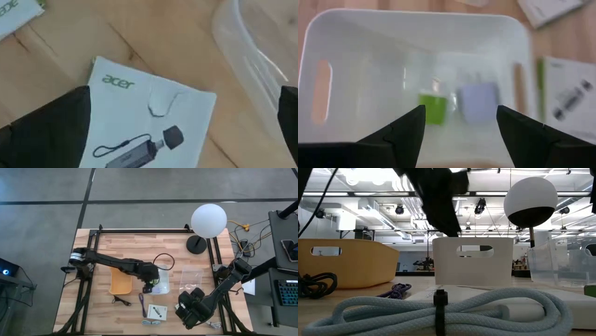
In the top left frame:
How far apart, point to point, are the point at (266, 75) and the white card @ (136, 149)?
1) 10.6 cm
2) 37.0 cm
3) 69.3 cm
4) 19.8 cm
1
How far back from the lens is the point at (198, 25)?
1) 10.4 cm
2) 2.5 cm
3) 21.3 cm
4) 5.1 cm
3
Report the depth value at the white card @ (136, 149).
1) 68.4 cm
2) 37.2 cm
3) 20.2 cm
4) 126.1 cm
3
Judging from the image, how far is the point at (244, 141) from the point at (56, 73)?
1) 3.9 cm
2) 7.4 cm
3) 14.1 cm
3
